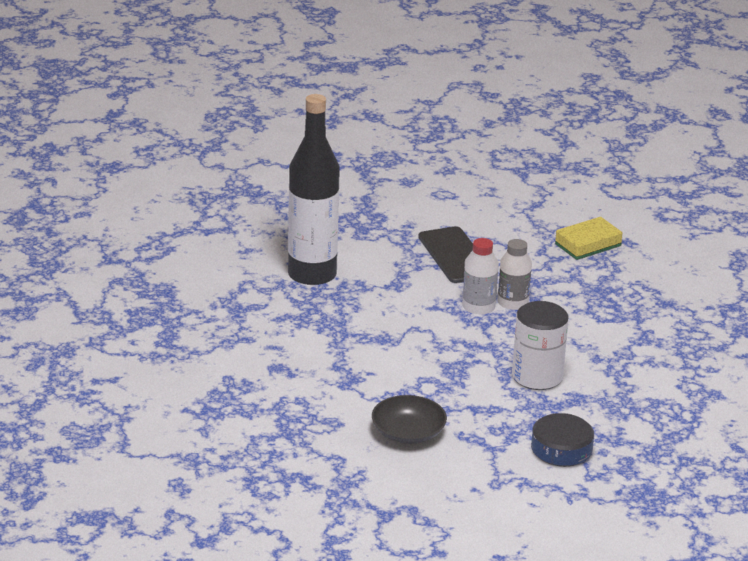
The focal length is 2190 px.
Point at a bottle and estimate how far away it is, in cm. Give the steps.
Position in the image: (514, 275)
Opposite edges: (512, 309), (517, 238)
Size in pixels = √((517 − 512)² + (309 − 238)²) = 71 px
Physical size ≈ 11.0 cm
Distance = focal length × physical size / size in pixels = 2190 × 11.0 / 71 = 339.3 cm
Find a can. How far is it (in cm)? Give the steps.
Position in the image: (540, 345)
Opposite edges: (535, 389), (544, 301)
Size in pixels = √((544 − 535)² + (389 − 301)²) = 88 px
Physical size ≈ 12.7 cm
Distance = focal length × physical size / size in pixels = 2190 × 12.7 / 88 = 316.1 cm
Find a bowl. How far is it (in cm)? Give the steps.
Position in the image: (409, 418)
Opposite edges: (372, 419), (446, 419)
Size in pixels = 446 − 372 = 74 px
Physical size ≈ 10.3 cm
Distance = focal length × physical size / size in pixels = 2190 × 10.3 / 74 = 304.8 cm
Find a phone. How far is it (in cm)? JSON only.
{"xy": [448, 250], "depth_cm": 344.9}
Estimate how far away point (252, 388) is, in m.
3.12
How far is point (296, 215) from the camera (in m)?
3.31
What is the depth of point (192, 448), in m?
3.00
